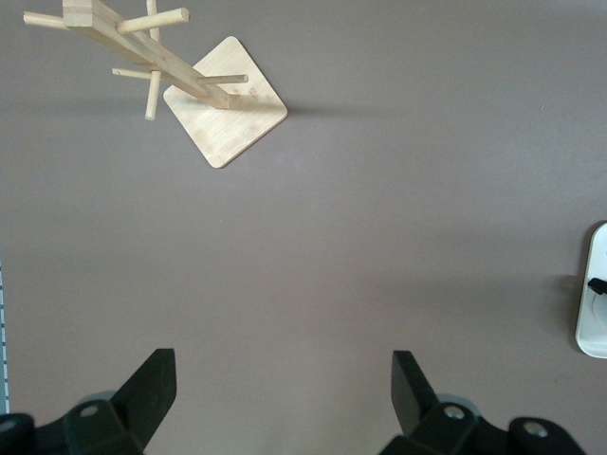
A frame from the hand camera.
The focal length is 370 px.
Estimate the distance that separates the spot at pixel (x=533, y=286) and the spot at pixel (x=178, y=111). Give it in centimeters. Number only.
65.9
How far off is the spot at pixel (x=319, y=316) from the spot at pixel (x=578, y=23)? Give it in centimeters. Number only.
60.0
dist the spot at pixel (x=492, y=214) to the spot at pixel (x=81, y=116)? Give it in centimeters. Number only.
73.3
